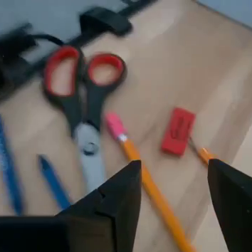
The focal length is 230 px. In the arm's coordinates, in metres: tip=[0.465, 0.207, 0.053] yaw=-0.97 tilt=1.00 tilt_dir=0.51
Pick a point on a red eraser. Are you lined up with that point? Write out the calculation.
Red eraser: pixel (177, 131)
Going straight down, the gripper lands at: (155, 207)
Gap right in the image ≈ 0.018 m
Gap up in the image ≈ 0.064 m
Image right, in the arm's axes = (cos(yaw), sin(yaw)) = (cos(-0.97), sin(-0.97)) = (0.565, -0.825)
Image up, in the arm's axes = (-sin(yaw), cos(yaw)) = (0.825, 0.565)
Move = gap right * image right + gap up * image up = 0.018 * (0.565, -0.825) + 0.064 * (0.825, 0.565) = (0.063, 0.021) m
New position = tip + move = (0.465, 0.207) + (0.063, 0.021) = (0.528, 0.228) m
Distance to move = sqrt(0.063^2 + 0.021^2) = 0.066 m
Lined up (within 0.02 m)? 0.066 >= 0.02, so no
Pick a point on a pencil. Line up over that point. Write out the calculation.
Pencil: pixel (149, 186)
Going straight down, the gripper lands at: (155, 207)
Gap right in the image ≈ -0.004 m
Gap up in the image ≈ 0.015 m
Image right, in the arm's axes = (cos(yaw), sin(yaw)) = (cos(-0.97), sin(-0.97)) = (0.565, -0.825)
Image up, in the arm's axes = (-sin(yaw), cos(yaw)) = (0.825, 0.565)
Move = gap right * image right + gap up * image up = -0.004 * (0.565, -0.825) + 0.015 * (0.825, 0.565) = (0.010, 0.012) m
New position = tip + move = (0.465, 0.207) + (0.010, 0.012) = (0.475, 0.219) m
Distance to move = sqrt(0.010^2 + 0.012^2) = 0.016 m
Lined up to begin with (within 0.02 m)? 0.016 < 0.02, so yes
